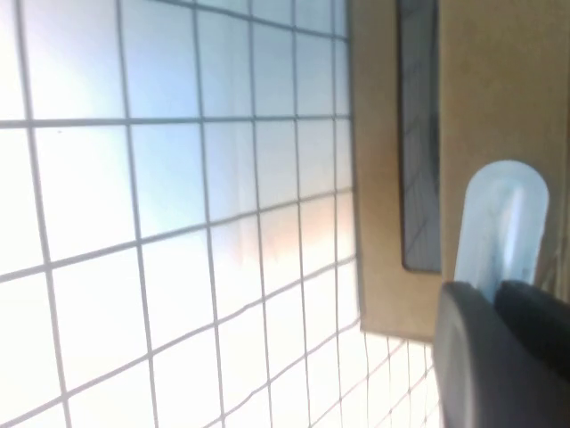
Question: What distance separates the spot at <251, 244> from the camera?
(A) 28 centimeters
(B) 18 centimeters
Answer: A

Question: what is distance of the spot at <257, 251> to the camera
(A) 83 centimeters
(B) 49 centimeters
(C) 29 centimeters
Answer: C

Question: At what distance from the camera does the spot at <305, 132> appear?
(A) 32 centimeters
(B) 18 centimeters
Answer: A

